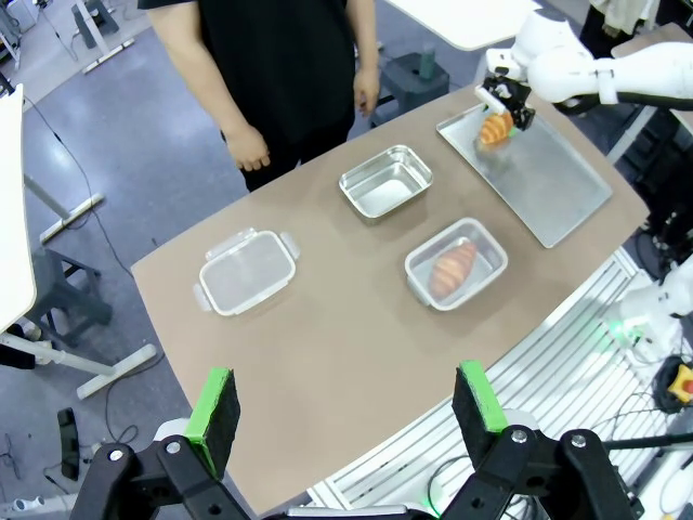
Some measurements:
Q1. Guess how far the empty steel airtight container at (387, 182) is from the lens. I need it in centimeters. Round it.
A1. 88

Q2. The empty steel airtight container at (387, 182) is how far from the loose plastic lid at (247, 284) (centimeters)? Round it.
A2. 38

Q3. In this picture, how far from the camera is the bread at (493, 130) (centimeters)? Round it.
A3. 89

Q4. Guess how far the loose plastic lid at (247, 284) is from the lens. I need it in centimeters. Round it.
A4. 78

Q5. If I drew a straight line from point (429, 222) to point (650, 364), how long would it be (centimeters)? Round it.
A5. 73

Q6. Report the depth value at point (497, 111). I need it in centimeters. Round it.
A6. 75

Q7. Next, the distance between point (381, 410) and the bread at (493, 130). I need it in centimeters. Round it.
A7. 70

Q8. Of point (249, 244) and point (381, 410), which lies nearer to the camera?
A8. point (381, 410)

